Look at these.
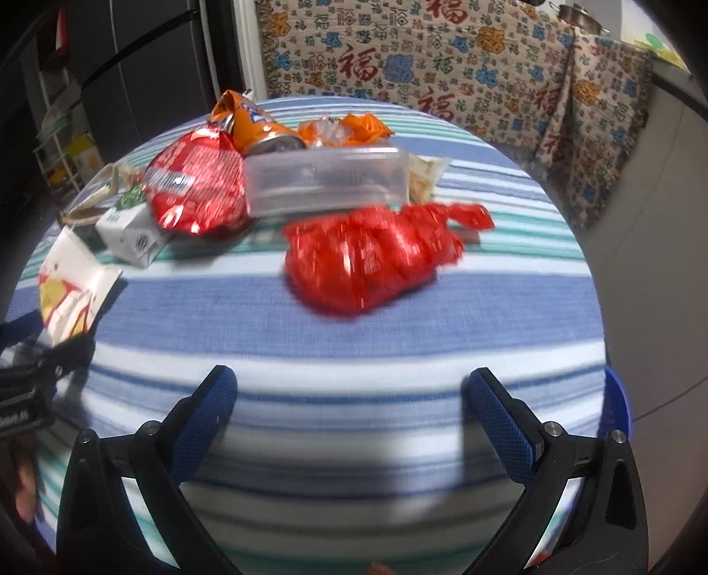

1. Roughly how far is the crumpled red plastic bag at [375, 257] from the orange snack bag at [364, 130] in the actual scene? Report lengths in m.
0.10 m
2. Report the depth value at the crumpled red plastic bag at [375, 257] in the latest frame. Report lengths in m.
0.11 m
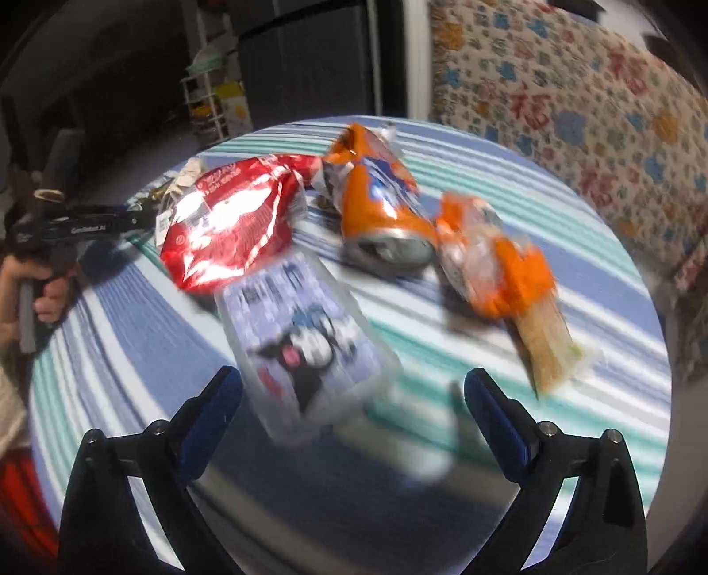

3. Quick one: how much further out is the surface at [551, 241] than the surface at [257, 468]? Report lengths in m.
0.10 m
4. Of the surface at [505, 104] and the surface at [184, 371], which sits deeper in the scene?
The surface at [505, 104]
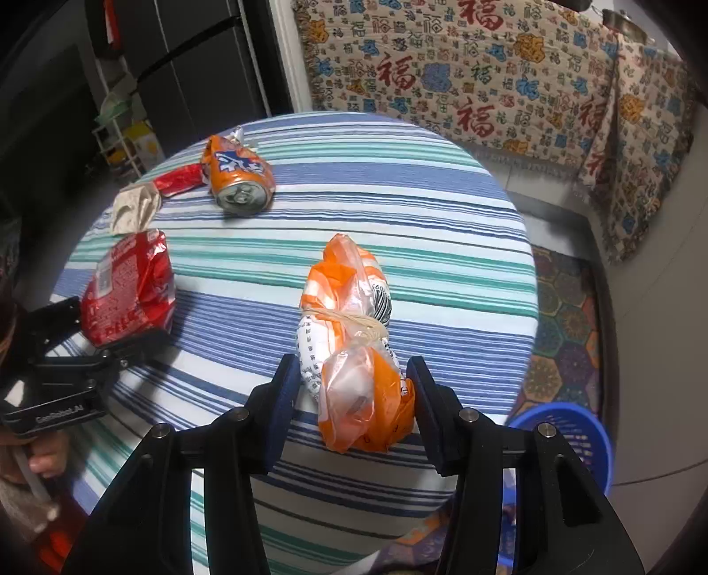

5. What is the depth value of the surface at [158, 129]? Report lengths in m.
1.04 m
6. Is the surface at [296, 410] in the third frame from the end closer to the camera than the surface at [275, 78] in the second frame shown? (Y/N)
Y
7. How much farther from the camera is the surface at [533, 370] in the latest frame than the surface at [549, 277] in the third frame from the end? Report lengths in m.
0.41 m
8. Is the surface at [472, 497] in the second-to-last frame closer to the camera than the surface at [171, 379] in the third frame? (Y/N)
Y
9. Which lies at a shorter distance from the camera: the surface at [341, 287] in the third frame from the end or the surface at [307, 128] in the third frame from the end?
The surface at [341, 287] in the third frame from the end
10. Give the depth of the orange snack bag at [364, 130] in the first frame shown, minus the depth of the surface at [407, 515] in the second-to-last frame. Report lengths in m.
0.05 m
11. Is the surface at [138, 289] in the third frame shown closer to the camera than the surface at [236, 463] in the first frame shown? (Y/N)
N
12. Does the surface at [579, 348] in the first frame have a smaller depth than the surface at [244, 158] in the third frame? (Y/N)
Y
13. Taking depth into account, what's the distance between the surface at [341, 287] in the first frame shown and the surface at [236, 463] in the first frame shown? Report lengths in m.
0.09 m
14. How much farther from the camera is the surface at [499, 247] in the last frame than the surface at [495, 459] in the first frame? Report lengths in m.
0.10 m
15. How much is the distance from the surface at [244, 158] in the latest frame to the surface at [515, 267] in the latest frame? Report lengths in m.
0.26 m
